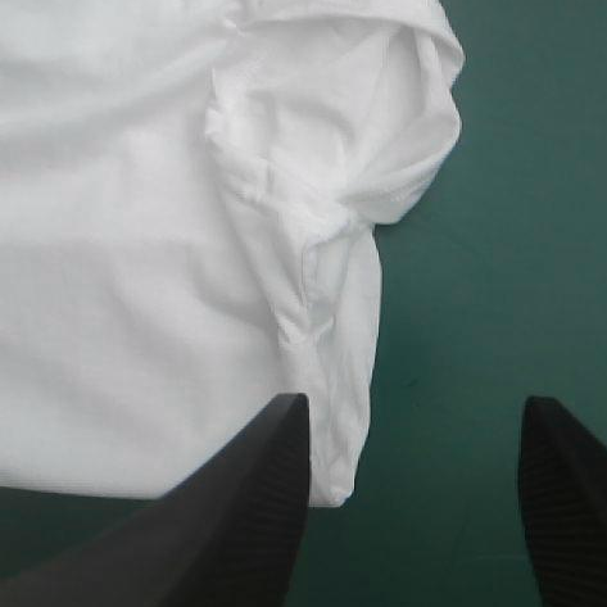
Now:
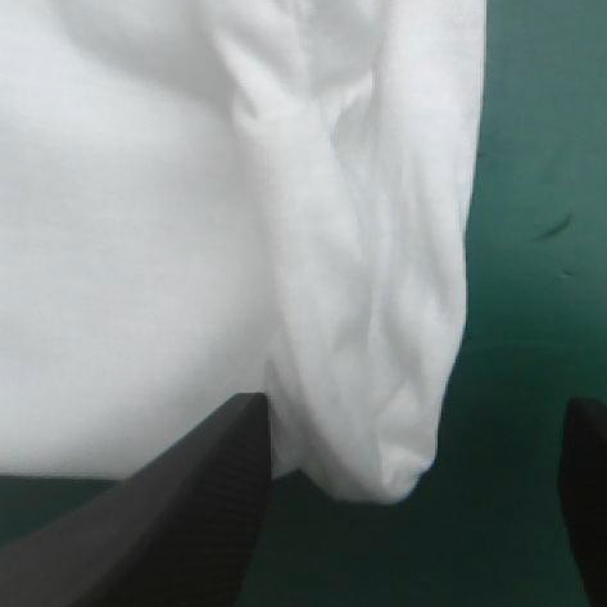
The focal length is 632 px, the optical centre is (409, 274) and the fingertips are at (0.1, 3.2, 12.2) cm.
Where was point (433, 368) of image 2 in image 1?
[354, 445]
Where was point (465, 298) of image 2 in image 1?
[369, 414]
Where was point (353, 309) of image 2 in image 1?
[323, 417]
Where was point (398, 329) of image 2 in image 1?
[338, 429]
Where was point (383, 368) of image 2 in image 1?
[332, 446]
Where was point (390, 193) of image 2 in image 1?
[337, 367]
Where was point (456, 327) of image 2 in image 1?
[365, 429]
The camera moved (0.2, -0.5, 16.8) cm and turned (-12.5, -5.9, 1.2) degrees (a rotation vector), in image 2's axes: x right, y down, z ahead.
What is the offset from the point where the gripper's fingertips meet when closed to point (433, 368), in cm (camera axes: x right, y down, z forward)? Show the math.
In image 1: (354, 445)
Lens distortion: small
Without the rotation = (354, 445) rotated by (12.5, 5.9, -1.2) degrees = (422, 303)
Shift in y = 303 - 368 = -65 px
Pixels from centre = 303 - 274 = 29 px
Depth = (focal length × move down - pixels from centre × move ahead) / shift = (632 × (-0.5) - 29 × 16.8) / (-65) = (-316 - 487.2) / (-65) = -803.2 / (-65) = 12.4 cm
Right of the camera = (x - centre x) × depth / focal length = (433 - 409) × 12.4 / 632 = 0.5 cm
Down from the camera = (y - centre y) × depth / focal length = (368 - 274) × 12.4 / 632 = 1.8 cm
Offset = (right, down, depth) - fingertips = (0.5, 1.8, 12.4) - (0.1, 3.2, 12.2) = (0.4, -1.4, 0.2) cm
Is that point where the fingertips would close? maybe
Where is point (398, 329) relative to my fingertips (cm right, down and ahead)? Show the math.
In image 1: (338, 429)
Lens distortion: small
Without the rotation = (338, 429) rotated by (12.5, 5.9, -1.2) degrees = (406, 288)
Shift in y = 288 - 329 = -41 px
Pixels from centre = 288 - 274 = 14 px
Depth = (focal length × move down - pixels from centre × move ahead) / shift = (632 × (-0.5) - 14 × 16.8) / (-41) = (-316 - 235.2) / (-41) = -551.2 / (-41) = 13.4 cm
Right of the camera = (x - centre x) × depth / focal length = (398 - 409) × 13.4 / 632 = -0.2 cm
Down from the camera = (y - centre y) × depth / focal length = (329 - 274) × 13.4 / 632 = 1.2 cm
Offset = (right, down, depth) - fingertips = (-0.2, 1.2, 13.4) - (0.1, 3.2, 12.2) = (-0.3, -2.0, 1.2) cm
Is that point where the fingertips would close? no
